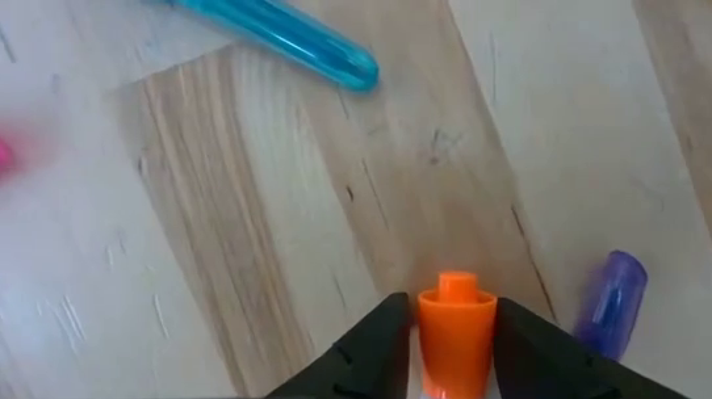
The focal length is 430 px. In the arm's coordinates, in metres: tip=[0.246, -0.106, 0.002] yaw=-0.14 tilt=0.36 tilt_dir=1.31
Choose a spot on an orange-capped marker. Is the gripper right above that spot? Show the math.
Orange-capped marker: at (455, 348)
Going straight down, the gripper lands at: (452, 314)
Gap right in the picture ≈ -0.001 m
Gap up in the picture ≈ -0.006 m
Picture right, in the arm's axes = (cos(yaw), sin(yaw)) = (cos(-0.14), sin(-0.14)) = (0.990, -0.140)
Picture up, in the arm's axes = (-sin(yaw), cos(yaw)) = (0.140, 0.990)
Move = gap right × picture right + gap up × picture up = -0.001 × (0.990, -0.140) + (-0.006) × (0.140, 0.990) = (-0.002, -0.006) m
Target = tip + move = (0.246, -0.106) + (-0.002, -0.006) = (0.244, -0.112) m
Length of the move = √((-0.002)² + (-0.006)²) = 0.006 m
Lined up (within 0.02 m)? 0.006 < 0.02, so yes
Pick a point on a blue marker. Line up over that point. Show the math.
Blue marker: at (281, 40)
Going straight down, the gripper lands at: (452, 314)
Gap right in the picture ≈ -0.040 m
Gap up in the picture ≈ 0.065 m
Picture right, in the arm's axes = (cos(yaw), sin(yaw)) = (cos(-0.14), sin(-0.14)) = (0.990, -0.140)
Picture up, in the arm's axes = (-sin(yaw), cos(yaw)) = (0.140, 0.990)
Move = gap right × picture right + gap up × picture up = -0.040 × (0.990, -0.140) + 0.065 × (0.140, 0.990) = (-0.031, 0.070) m
Target = tip + move = (0.246, -0.106) + (-0.031, 0.070) = (0.215, -0.036) m
Length of the move = √((-0.031)² + 0.070²) = 0.077 m
Lined up to begin with (within 0.02 m)? 0.077 ≥ 0.02, so no
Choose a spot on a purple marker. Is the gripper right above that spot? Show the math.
Purple marker: at (610, 302)
Going straight down, the gripper lands at: (452, 314)
Gap right in the picture ≈ 0.039 m
Gap up in the picture ≈ 0.002 m
Picture right, in the arm's axes = (cos(yaw), sin(yaw)) = (cos(-0.14), sin(-0.14)) = (0.990, -0.140)
Picture up, in the arm's axes = (-sin(yaw), cos(yaw)) = (0.140, 0.990)
Move = gap right × picture right + gap up × picture up = 0.039 × (0.990, -0.140) + 0.002 × (0.140, 0.990) = (0.039, -0.003) m
Target = tip + move = (0.246, -0.106) + (0.039, -0.003) = (0.285, -0.109) m
Length of the move = √(0.039² + (-0.003)²) = 0.039 m
Lined up (within 0.02 m)? 0.039 ≥ 0.02, so no
